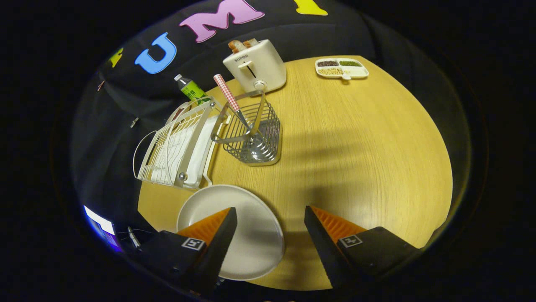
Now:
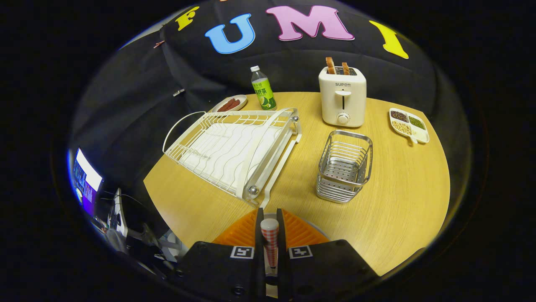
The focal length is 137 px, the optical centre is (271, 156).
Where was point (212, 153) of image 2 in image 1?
[168, 162]
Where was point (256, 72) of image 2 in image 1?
[180, 80]
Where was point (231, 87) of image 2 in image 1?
[176, 99]
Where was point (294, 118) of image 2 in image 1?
[211, 104]
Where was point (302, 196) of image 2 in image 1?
[236, 169]
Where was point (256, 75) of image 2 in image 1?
[181, 82]
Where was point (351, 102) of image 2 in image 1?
[259, 68]
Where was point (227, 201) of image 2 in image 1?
[187, 196]
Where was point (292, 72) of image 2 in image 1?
[217, 66]
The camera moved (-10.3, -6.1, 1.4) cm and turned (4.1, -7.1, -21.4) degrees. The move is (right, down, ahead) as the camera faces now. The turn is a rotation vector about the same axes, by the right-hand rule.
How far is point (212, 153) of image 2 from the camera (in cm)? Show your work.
Match in image 1: (168, 162)
Lens distortion: too large to triangulate
Depth by eye: about 40.4 cm
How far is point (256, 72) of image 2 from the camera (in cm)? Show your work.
Match in image 1: (180, 80)
Lens distortion: too large to triangulate
Depth by eye: about 36.3 cm
